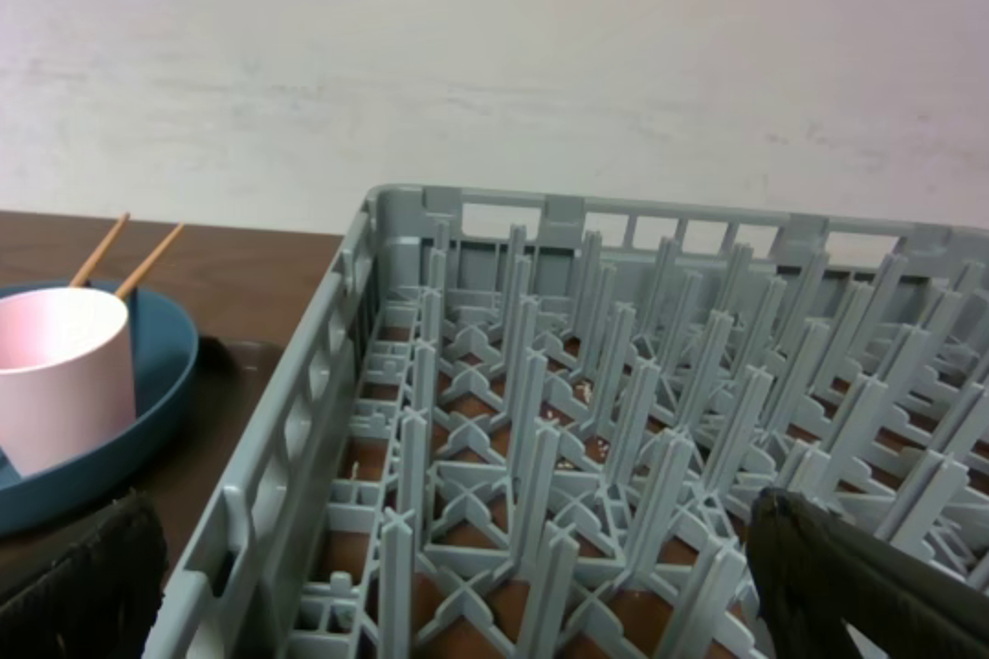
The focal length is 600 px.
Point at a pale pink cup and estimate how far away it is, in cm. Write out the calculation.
Pixel: (33, 349)
Endpoints: (16, 295), (92, 448)
Size in pixels = sqrt((92 - 16)^2 + (448 - 295)^2) = 171 px
Actual size ≈ 8.8 cm
Distance from the camera = focal length * actual size / size in pixels = 600 * 8.8 / 171 = 30.9 cm
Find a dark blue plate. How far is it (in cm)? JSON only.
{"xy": [0, 503], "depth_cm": 24.9}
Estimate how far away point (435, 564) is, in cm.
26.6
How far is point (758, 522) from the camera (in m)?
0.087
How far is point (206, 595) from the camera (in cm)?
16.3
